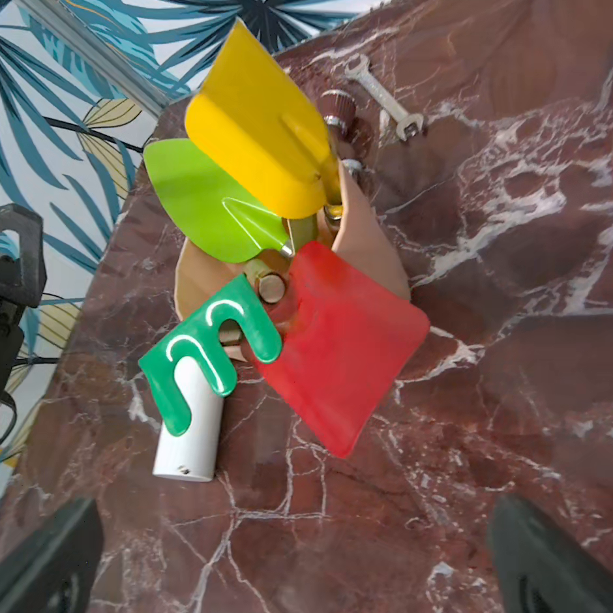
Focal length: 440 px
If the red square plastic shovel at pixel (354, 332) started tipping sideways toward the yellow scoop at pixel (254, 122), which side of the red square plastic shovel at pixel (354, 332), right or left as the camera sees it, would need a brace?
Left.
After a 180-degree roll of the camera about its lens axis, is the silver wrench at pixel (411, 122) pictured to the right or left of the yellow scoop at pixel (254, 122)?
Left.
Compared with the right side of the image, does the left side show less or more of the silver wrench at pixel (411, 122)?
Less.
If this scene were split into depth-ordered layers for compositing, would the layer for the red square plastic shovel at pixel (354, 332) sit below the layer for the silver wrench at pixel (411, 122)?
No.
